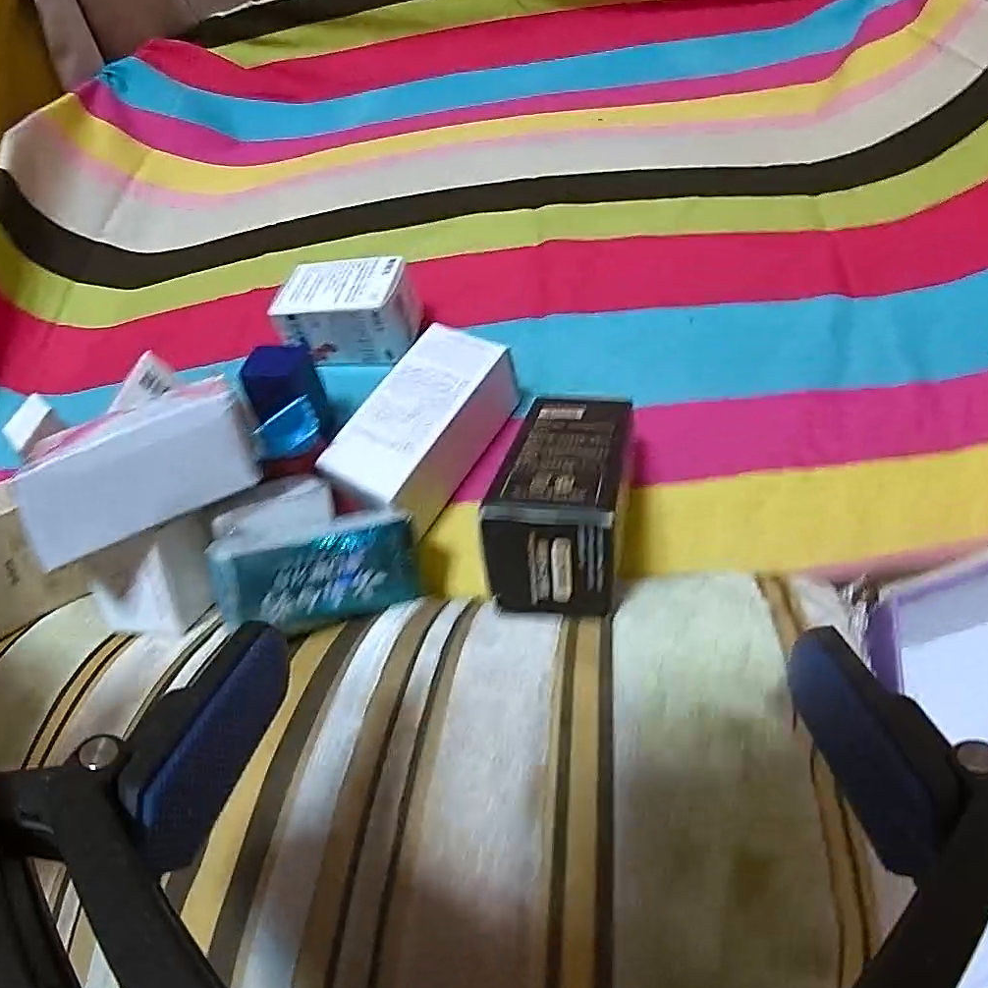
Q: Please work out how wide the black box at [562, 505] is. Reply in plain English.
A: Approximately 4 cm.
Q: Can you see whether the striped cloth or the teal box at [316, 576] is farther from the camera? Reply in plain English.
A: It would be the striped cloth.
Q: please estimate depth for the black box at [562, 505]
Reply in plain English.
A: I'd estimate 16 cm.
